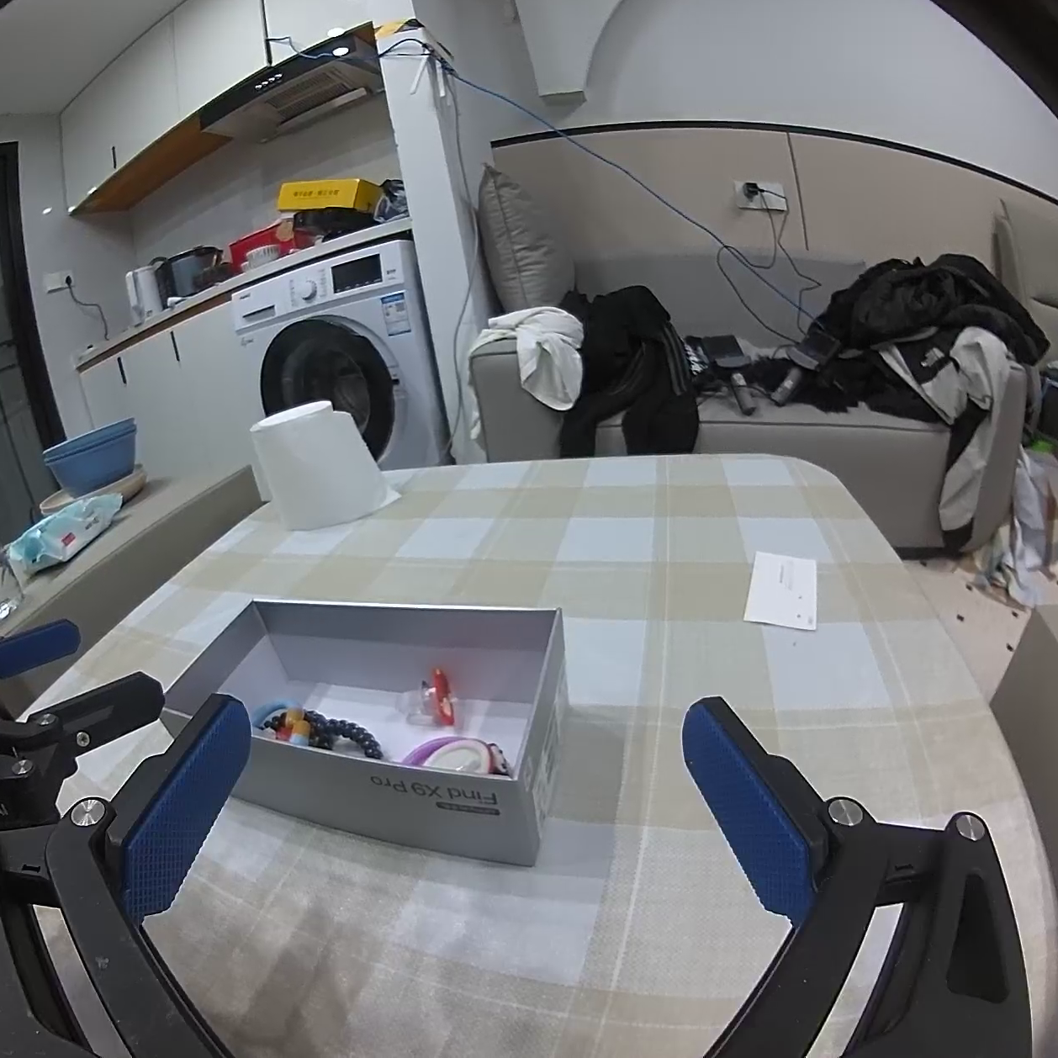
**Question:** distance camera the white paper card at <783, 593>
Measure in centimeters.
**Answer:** 30.1cm

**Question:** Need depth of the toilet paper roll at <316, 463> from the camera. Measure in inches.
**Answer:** 20.2in

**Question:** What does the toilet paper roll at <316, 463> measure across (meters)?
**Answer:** 0.115m

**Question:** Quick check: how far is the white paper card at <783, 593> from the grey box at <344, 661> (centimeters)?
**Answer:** 28.5cm

